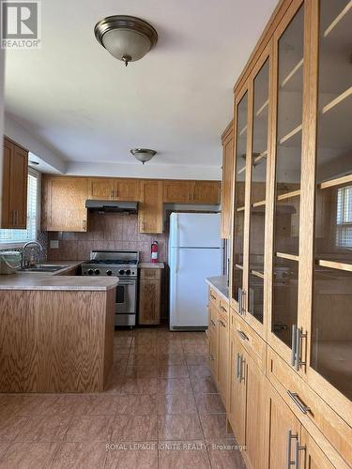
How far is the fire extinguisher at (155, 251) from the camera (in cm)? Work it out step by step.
Edge pixels: (154, 240), (154, 262)
Actual size ~ 34.7 cm
Apparent size = 262 - 240 = 22 px
Focal length ~ 320 px
Depth = focal length * actual size / apparent size = 320 * 34.7 / 22 = 504.7 cm
